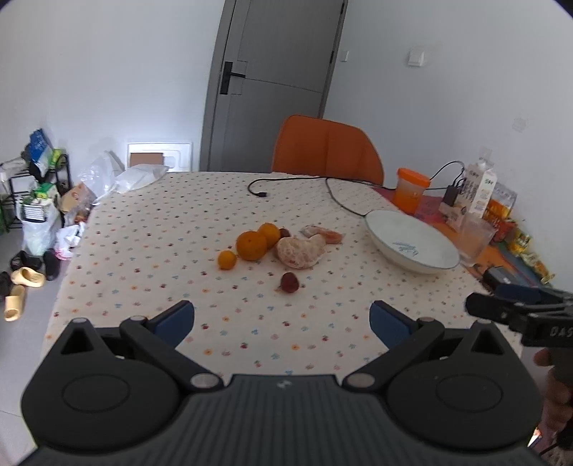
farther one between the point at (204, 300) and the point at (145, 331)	The point at (204, 300).
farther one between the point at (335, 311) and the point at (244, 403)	The point at (335, 311).
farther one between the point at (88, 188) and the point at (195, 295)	The point at (88, 188).
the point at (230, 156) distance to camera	1844mm.
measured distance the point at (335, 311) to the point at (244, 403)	282mm.
